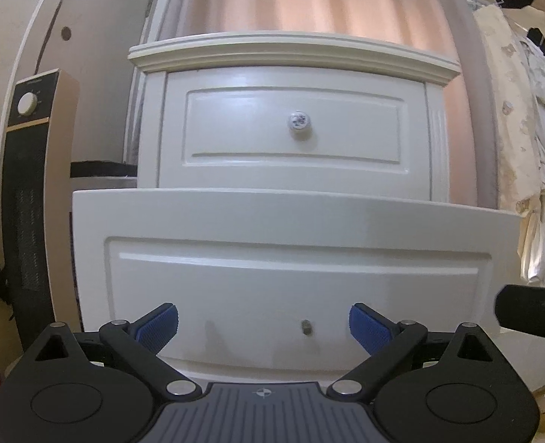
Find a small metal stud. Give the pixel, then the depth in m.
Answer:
[305,326], 0.194 m

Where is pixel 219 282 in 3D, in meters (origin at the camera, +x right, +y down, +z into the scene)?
(-0.037, 0.043, 0.194)

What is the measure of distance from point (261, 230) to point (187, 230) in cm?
5.1

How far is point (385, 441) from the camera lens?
3.9 centimetres

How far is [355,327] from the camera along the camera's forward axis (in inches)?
5.21

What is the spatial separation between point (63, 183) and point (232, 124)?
30.6 cm

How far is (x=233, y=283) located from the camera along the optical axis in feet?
0.64

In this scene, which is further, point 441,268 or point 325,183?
point 325,183

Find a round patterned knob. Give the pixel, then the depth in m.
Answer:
(297, 120), 0.353 m

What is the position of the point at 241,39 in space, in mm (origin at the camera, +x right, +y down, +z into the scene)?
(-41, -259, 337)

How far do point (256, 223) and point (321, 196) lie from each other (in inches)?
1.82

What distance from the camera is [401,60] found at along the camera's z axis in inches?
13.27

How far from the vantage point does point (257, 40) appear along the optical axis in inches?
13.25

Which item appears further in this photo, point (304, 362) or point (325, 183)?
point (325, 183)

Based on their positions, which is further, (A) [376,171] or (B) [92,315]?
(A) [376,171]

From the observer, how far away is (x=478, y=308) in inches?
7.47

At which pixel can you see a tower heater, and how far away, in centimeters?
[33, 194], 31.9 centimeters

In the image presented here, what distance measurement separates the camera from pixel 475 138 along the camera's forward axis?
78.5 centimetres

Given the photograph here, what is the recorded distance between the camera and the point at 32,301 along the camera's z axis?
32.8 centimetres

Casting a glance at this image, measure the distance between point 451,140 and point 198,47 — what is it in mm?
877
